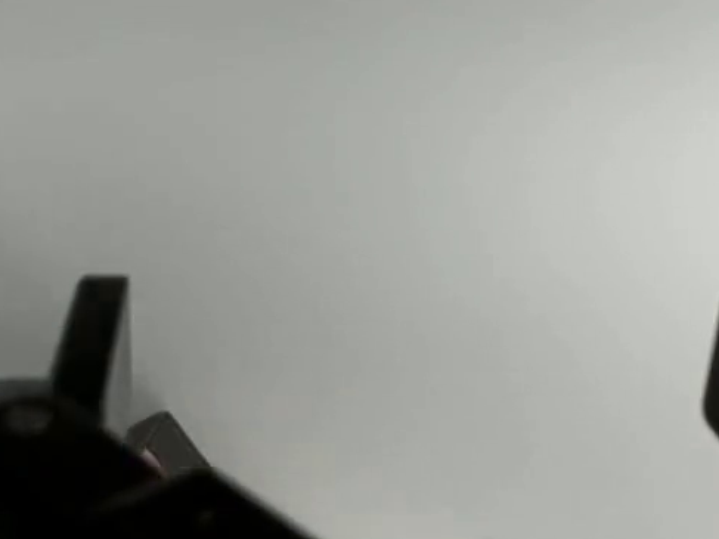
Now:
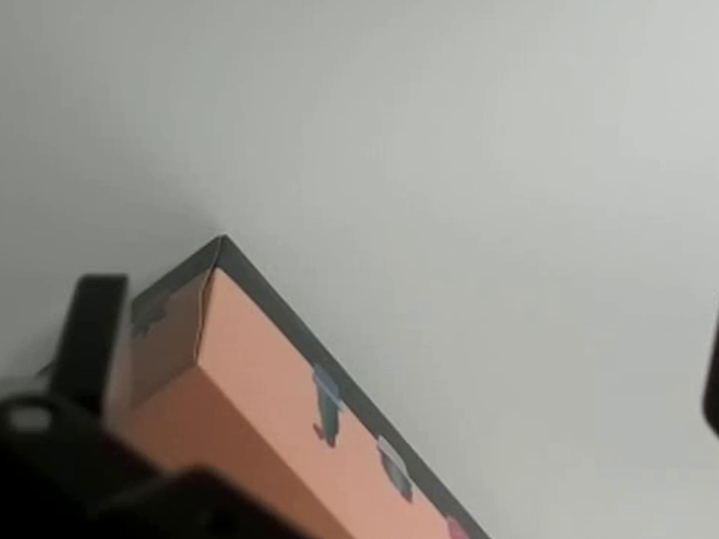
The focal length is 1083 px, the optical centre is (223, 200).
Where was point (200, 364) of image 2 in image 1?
out of view
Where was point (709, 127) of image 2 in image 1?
[530, 402]
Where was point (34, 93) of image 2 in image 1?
[34, 295]
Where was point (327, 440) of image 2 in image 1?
out of view
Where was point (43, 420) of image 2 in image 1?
on the gripper
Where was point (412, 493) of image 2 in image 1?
out of view
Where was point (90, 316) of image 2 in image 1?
on the gripper
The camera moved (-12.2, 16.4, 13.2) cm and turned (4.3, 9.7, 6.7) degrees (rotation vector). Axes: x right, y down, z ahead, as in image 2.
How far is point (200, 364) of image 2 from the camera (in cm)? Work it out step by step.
Match in image 1: out of view, so can't triangulate
Depth by eye ≈ 35.9 cm
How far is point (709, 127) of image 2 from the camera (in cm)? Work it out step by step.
Match in image 1: (530, 402)
Lens distortion: small
With the camera's turn undone = (530, 402) rotated by (-4.3, -9.7, -6.7) degrees = (368, 453)
Disparity in x = 368 − 709 = -341 px
Pixels from centre = 368 − 223 = 145 px
Depth = (focal length × move right − pixels from centre × move ahead) ÷ disparity = (1083 × (-12.2) − 145 × 13.2) ÷ (-341) = (-13212.6 − 1914) ÷ (-341) = -15126.6 ÷ (-341) = 44.4 cm
